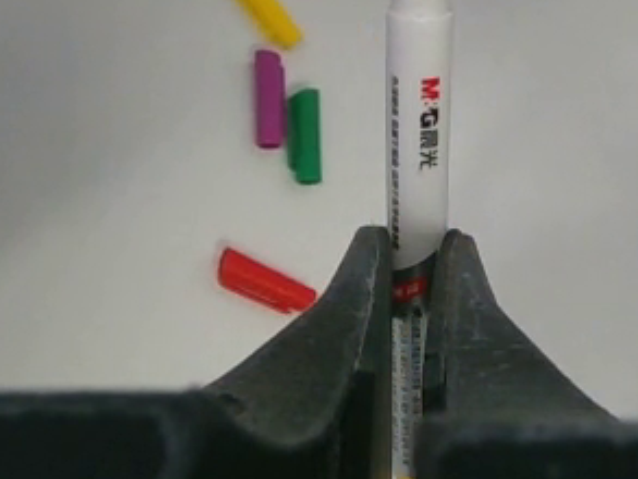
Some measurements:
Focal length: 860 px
Pixel (1, 379) lies at roughly 12.0 inches from the camera.
Pixel (430, 275) has a depth from the camera of 4.7 inches.
The depth of pixel (299, 3) is 15.3 inches.
The estimated depth of pixel (336, 131) from the camera is 15.1 inches.
Seen from the camera, pixel (464, 162) lies at a depth of 16.2 inches.
For pixel (72, 308) versus pixel (560, 35), closer to the camera is pixel (72, 308).
Between pixel (430, 275) and pixel (299, 3), the distance is 11.5 inches.
Measured point to point, pixel (336, 131) and pixel (1, 379) are 6.5 inches apart.
